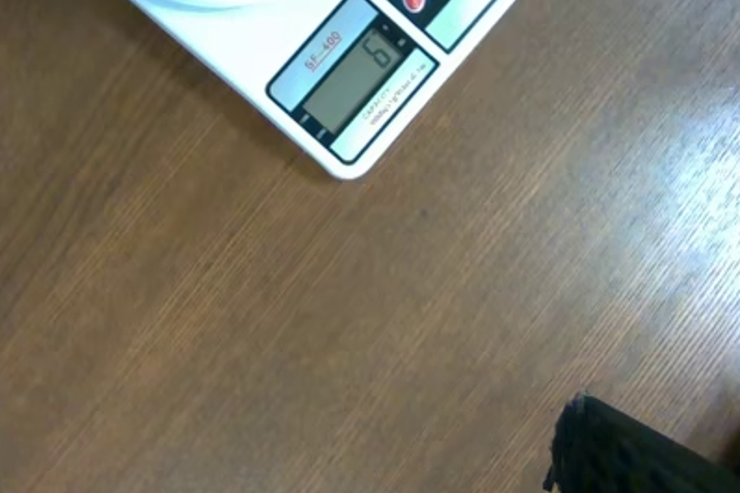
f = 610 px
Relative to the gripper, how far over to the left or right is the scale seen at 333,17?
My estimate is 2.4 cm to the right.
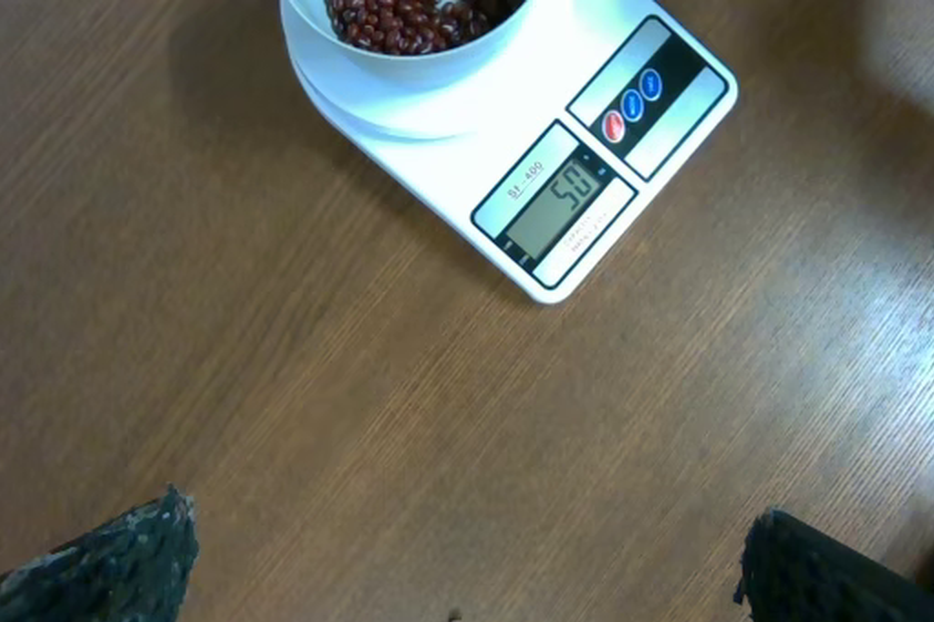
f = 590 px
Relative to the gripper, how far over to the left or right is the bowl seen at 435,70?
My estimate is 1.8 cm to the left.
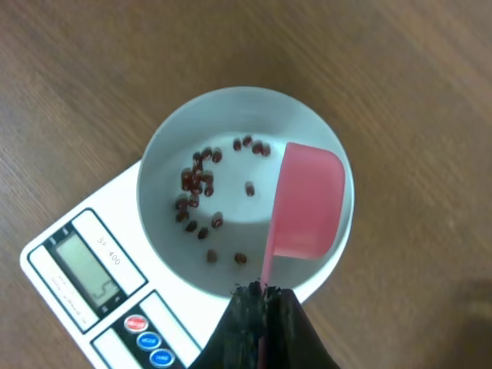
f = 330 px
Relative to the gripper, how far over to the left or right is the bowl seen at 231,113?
My estimate is 2.6 cm to the left.
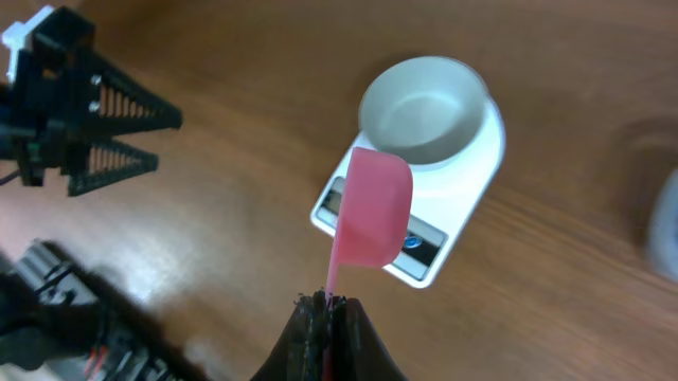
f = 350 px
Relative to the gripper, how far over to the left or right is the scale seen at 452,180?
My estimate is 11.7 cm to the right.
